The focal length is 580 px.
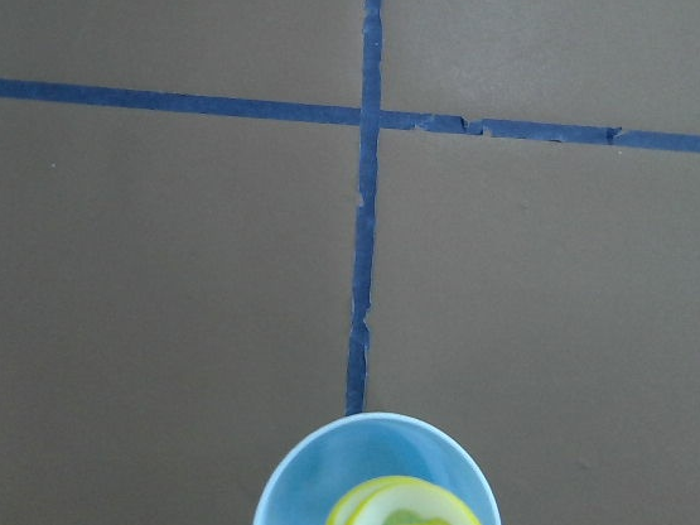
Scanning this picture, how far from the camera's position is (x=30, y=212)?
0.275 m

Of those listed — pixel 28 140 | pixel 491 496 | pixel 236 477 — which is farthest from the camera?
pixel 28 140

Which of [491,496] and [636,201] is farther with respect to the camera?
[636,201]

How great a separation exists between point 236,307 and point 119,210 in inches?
2.87

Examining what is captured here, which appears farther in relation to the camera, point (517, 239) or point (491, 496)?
point (517, 239)

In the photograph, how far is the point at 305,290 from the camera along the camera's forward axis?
277 millimetres

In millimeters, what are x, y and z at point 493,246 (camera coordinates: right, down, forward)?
(71, -8, 287)

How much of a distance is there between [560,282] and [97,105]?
0.800ft

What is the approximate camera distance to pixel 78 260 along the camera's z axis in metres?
0.273

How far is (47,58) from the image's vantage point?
0.952ft

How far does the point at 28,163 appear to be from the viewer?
280 mm

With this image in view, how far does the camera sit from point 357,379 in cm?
27.0

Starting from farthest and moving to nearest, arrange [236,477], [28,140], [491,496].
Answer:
[28,140]
[236,477]
[491,496]

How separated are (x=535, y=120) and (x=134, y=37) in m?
0.210

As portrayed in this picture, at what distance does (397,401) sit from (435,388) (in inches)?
0.74

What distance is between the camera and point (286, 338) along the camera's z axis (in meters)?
0.272

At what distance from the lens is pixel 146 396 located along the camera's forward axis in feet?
0.863

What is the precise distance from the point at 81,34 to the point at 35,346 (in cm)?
15.5

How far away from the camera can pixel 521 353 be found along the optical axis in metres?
0.277

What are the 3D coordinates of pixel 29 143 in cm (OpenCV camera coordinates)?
(-15.4, -5.7, 28.2)

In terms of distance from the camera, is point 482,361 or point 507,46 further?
point 507,46

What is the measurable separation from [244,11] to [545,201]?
184 mm

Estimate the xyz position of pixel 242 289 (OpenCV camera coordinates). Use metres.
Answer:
(-0.050, 0.013, 0.275)
